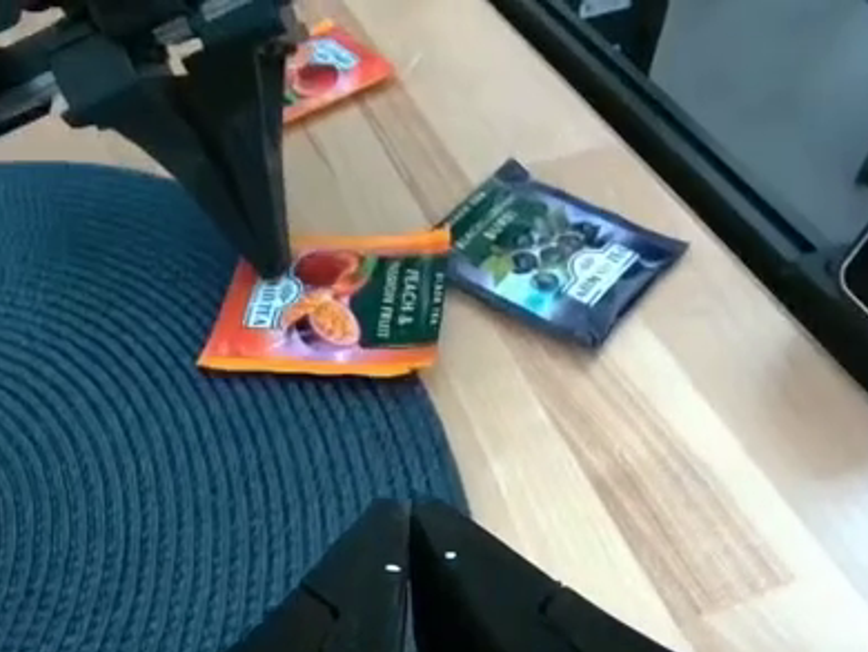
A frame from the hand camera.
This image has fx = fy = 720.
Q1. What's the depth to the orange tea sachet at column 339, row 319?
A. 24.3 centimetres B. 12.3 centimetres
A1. A. 24.3 centimetres

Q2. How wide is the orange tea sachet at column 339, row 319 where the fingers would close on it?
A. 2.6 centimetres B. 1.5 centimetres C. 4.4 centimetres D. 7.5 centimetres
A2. D. 7.5 centimetres

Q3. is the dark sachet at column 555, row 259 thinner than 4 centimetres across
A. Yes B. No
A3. B. No

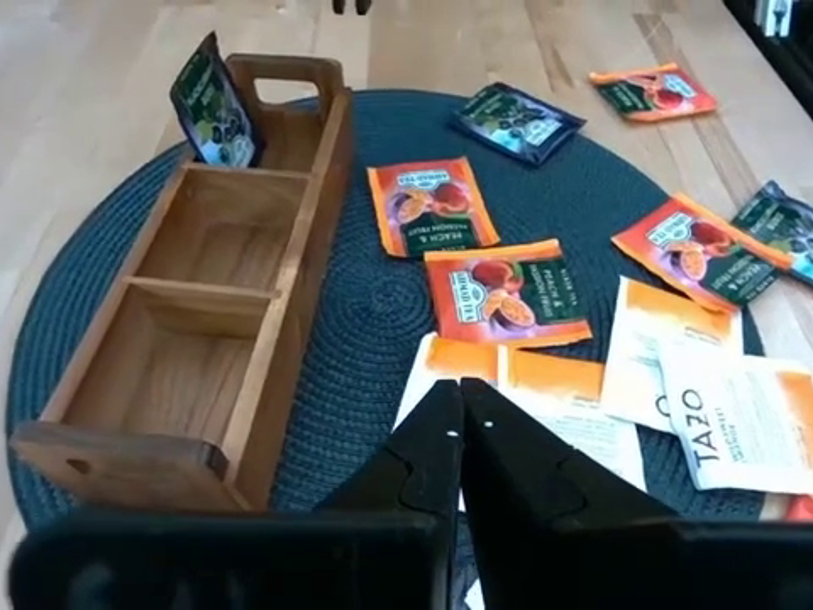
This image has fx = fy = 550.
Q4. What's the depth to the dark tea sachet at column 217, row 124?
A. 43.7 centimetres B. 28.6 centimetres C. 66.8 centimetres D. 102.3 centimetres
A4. B. 28.6 centimetres

